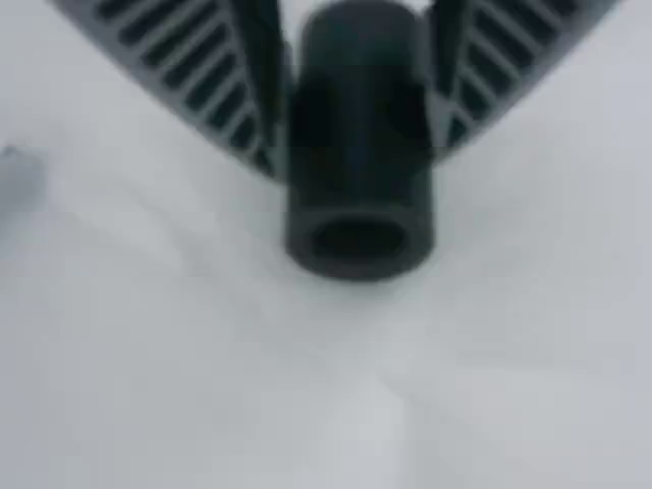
Operator: Find which of point (475, 98) and point (311, 257) lies farther from the camera.
Robot: In terms of distance to the camera, between point (475, 98) and point (311, 257) the larger belongs to point (311, 257).
Operator: Give me the range from the camera to point (394, 262).
Robot: Relative to the camera, point (394, 262) sits at a depth of 0.103 m.
Operator: What's the distance from my viewpoint to point (509, 68)?
Robot: The estimated depth of point (509, 68) from the camera is 0.073 m.
Operator: How far off is point (457, 106) from whoever took this picture?
Robot: The estimated depth of point (457, 106) from the camera is 0.082 m.
Operator: What's the distance to point (255, 133) from the camera position?
Robot: Along the camera's viewing axis, point (255, 133) is 0.086 m out.
Operator: What's the straight distance from point (255, 133) over to point (311, 257)?
Robot: The straight-line distance between point (255, 133) and point (311, 257) is 0.031 m.
Operator: Based on this photo, what's the distance between point (509, 68) and point (457, 106)?
Robot: A straight line from point (509, 68) to point (457, 106) would be 0.011 m long.
